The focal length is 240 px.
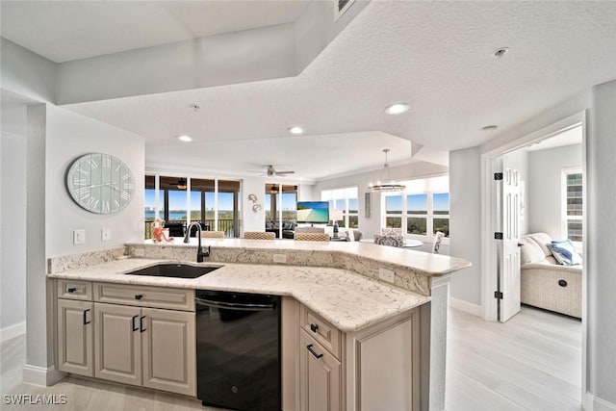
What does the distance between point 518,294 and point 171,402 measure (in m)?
4.18

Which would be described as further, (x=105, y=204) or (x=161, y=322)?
(x=105, y=204)

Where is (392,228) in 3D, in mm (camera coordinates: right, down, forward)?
(2192, 601, 6340)

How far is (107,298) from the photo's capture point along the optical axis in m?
1.87

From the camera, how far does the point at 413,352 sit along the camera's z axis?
4.92 feet

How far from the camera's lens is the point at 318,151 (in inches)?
190

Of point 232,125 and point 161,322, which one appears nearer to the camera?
point 161,322

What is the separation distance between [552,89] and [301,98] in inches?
69.6

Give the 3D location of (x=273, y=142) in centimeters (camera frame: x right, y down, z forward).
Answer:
(-58, -107, 417)

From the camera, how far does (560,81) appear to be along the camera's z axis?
5.21 feet

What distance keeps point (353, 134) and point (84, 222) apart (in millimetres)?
3312

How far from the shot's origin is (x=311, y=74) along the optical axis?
1498mm

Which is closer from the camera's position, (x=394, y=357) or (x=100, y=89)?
(x=394, y=357)

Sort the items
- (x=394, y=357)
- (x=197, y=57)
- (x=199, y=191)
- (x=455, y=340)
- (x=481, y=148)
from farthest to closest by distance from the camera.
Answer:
(x=199, y=191) > (x=481, y=148) > (x=455, y=340) > (x=197, y=57) > (x=394, y=357)

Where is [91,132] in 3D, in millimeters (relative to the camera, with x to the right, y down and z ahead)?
(-2005, -679, 2260)

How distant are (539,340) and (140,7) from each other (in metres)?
4.52

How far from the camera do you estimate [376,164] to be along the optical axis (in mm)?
6188

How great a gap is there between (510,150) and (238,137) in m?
3.02

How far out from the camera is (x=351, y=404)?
119 cm

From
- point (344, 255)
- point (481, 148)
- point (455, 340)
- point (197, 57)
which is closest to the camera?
point (197, 57)

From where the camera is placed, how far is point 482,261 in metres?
3.16

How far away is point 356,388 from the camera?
1211 mm

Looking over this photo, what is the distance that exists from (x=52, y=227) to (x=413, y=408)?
2.95 m
